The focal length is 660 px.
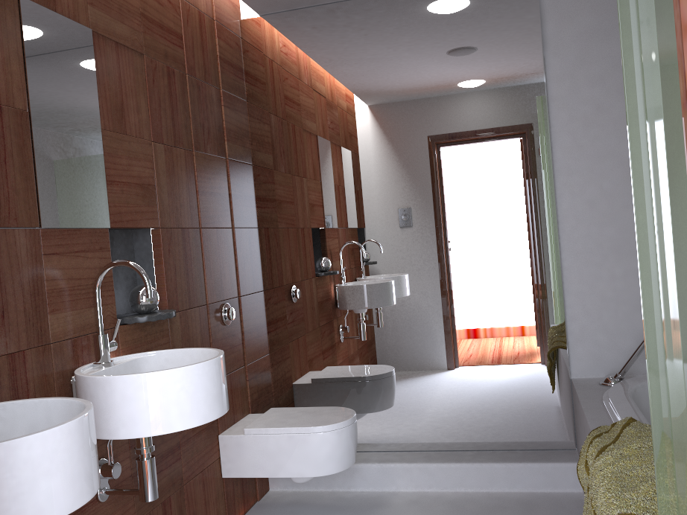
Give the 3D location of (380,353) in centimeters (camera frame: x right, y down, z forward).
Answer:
(18, 46, 320)

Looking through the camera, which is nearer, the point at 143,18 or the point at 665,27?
the point at 665,27

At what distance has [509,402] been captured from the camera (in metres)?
3.05

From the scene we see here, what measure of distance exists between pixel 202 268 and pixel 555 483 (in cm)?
177

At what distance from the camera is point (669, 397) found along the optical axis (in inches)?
48.4

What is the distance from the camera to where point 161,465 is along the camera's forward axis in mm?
2314

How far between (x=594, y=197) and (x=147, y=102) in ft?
6.36

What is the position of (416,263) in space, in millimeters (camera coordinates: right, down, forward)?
(345, 30, 3133)

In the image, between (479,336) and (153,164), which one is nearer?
(153,164)

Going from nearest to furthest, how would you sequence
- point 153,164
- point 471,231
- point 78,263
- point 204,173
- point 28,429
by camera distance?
point 28,429, point 78,263, point 153,164, point 204,173, point 471,231

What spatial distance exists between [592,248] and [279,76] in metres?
1.70

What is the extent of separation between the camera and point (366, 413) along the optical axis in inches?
127

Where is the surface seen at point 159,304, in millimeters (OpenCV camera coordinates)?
(-679, 171, 2447)

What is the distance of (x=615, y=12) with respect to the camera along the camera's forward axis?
2.88 metres

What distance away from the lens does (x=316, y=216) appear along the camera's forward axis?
3247 millimetres

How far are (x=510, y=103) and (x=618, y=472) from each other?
5.81ft

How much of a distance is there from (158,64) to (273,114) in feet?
2.78

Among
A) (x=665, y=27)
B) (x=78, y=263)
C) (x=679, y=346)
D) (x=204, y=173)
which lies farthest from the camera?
(x=204, y=173)

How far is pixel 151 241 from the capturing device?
96.2 inches

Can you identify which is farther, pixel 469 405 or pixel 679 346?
pixel 469 405

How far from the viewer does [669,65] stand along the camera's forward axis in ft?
3.36

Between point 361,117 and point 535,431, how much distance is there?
1680 mm

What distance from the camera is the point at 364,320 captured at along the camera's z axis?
321 centimetres
